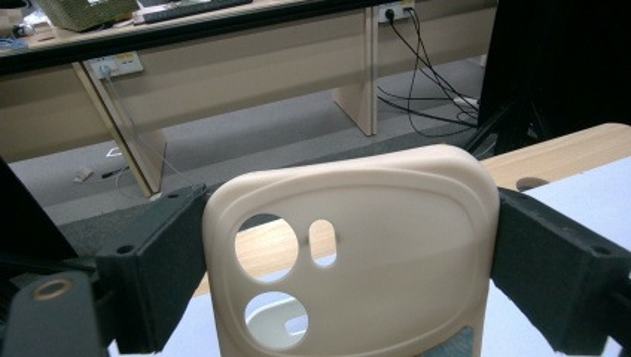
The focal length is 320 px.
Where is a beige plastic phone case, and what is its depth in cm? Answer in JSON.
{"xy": [408, 203], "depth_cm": 8.5}
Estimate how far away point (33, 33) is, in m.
1.351
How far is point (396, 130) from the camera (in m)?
1.818
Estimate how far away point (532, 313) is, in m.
0.078
